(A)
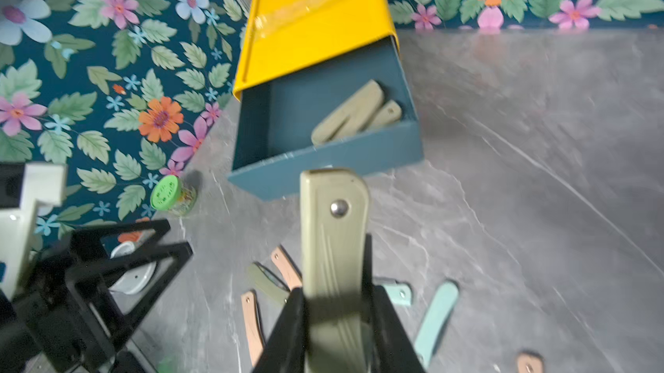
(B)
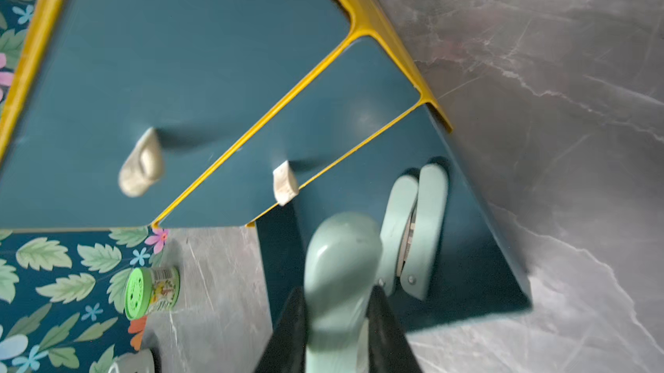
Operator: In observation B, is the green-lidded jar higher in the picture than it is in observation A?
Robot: No
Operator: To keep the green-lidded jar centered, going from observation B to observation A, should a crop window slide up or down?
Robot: Up
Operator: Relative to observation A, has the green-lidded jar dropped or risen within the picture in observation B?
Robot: Dropped
